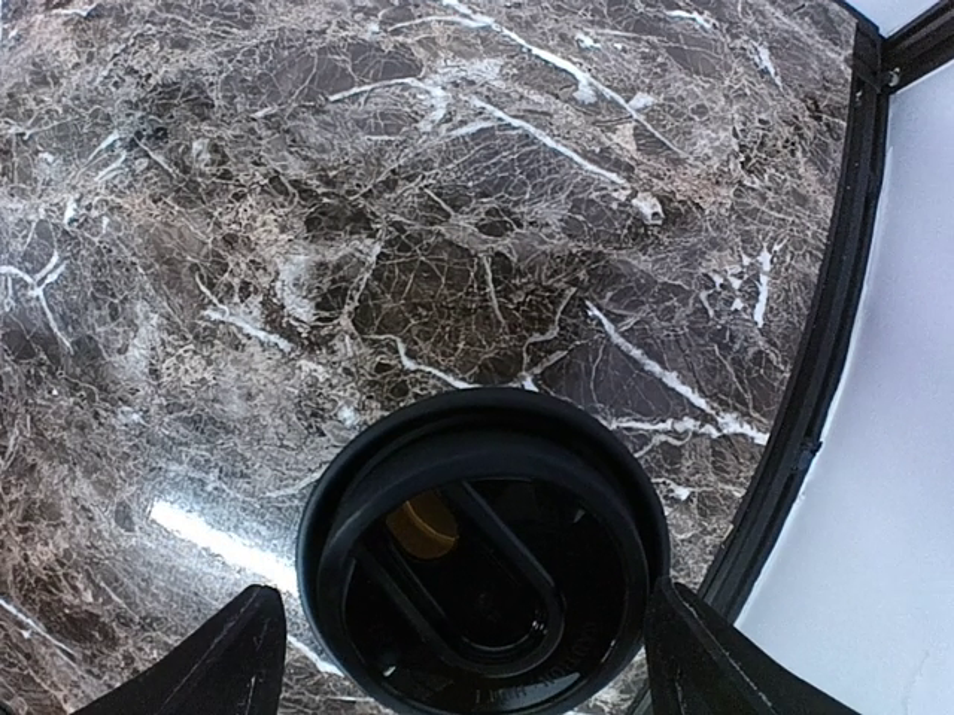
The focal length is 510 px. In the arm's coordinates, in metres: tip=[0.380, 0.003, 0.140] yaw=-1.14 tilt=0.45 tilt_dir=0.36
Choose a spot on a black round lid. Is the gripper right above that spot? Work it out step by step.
Black round lid: at (485, 539)
Spot straight below the gripper: (463, 603)
Offset right in the picture: about 0.005 m
Offset up in the picture: about 0.015 m
Picture right, in the arm's axes = (cos(yaw), sin(yaw)) = (cos(-1.14), sin(-1.14)) = (0.418, -0.909)
Picture up, in the arm's axes = (-sin(yaw), cos(yaw)) = (0.909, 0.418)
Move = offset right * picture right + offset up * picture up = 0.005 * (0.418, -0.909) + 0.015 * (0.909, 0.418) = (0.016, 0.002) m
Goal = tip + move = (0.380, 0.003) + (0.016, 0.002) = (0.396, 0.005) m
Distance to move = sqrt(0.016^2 + 0.002^2) = 0.016 m
Lined up (within 0.02 m)? 0.016 < 0.02, so yes
